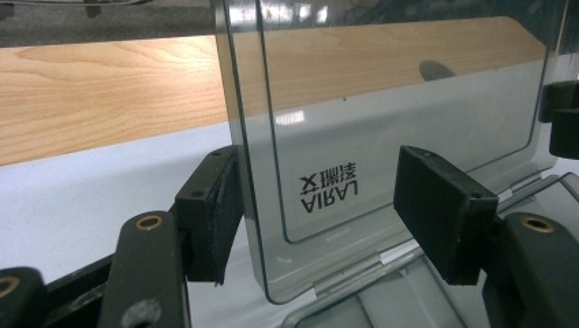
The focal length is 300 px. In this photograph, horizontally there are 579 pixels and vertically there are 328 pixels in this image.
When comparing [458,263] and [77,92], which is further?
[77,92]

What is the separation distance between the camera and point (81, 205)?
0.13m

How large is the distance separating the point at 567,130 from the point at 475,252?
12.0cm

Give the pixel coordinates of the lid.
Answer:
[381, 103]

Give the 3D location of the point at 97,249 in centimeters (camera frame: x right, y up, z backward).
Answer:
(-8.2, -3.6, -12.5)

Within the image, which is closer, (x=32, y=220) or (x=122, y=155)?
(x=32, y=220)

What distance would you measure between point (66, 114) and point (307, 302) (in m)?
0.17

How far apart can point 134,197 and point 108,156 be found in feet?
0.09

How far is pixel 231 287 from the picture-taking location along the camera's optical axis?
0.13 meters

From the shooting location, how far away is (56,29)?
1044 millimetres

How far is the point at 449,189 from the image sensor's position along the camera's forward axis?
75mm

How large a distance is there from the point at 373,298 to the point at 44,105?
0.21m

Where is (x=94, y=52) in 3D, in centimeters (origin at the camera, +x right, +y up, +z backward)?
(-13.4, 7.7, -20.2)

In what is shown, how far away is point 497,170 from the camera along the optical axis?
0.17 meters

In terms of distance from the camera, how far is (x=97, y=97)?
0.608 feet

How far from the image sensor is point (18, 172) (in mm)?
131

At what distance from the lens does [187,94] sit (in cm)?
20.6

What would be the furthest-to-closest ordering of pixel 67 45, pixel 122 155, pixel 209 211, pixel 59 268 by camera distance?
1. pixel 67 45
2. pixel 122 155
3. pixel 59 268
4. pixel 209 211
